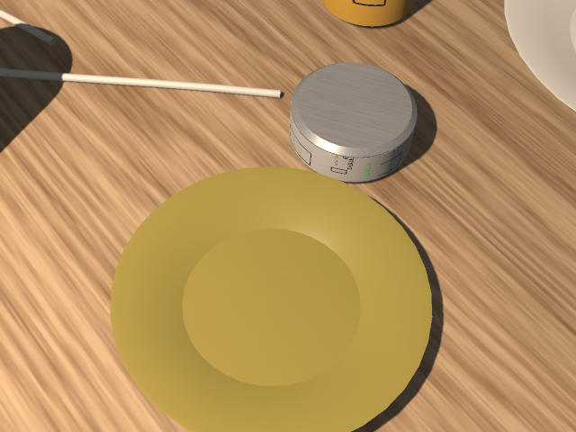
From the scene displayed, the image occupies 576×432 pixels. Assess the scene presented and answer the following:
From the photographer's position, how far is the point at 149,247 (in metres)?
0.50

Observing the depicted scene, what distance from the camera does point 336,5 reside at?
63.2 centimetres

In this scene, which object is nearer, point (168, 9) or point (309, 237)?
point (309, 237)

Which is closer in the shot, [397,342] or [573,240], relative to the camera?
[397,342]

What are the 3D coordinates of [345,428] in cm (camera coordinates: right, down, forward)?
(3.1, 11.4, 44.0)

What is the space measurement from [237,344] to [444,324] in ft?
0.41

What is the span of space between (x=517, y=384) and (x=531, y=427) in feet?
0.08

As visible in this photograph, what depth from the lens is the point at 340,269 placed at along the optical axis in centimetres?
51.1

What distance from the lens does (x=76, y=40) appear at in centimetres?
62.2

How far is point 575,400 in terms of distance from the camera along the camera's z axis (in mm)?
471

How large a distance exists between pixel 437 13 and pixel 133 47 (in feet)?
0.79

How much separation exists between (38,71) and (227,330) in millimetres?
251

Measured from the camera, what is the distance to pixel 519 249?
52.9cm

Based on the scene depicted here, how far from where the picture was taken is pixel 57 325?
19.15 inches

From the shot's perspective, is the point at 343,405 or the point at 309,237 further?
the point at 309,237

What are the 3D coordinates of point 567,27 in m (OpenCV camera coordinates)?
(0.218, -0.147, 0.643)

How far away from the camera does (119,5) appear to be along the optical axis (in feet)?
2.12
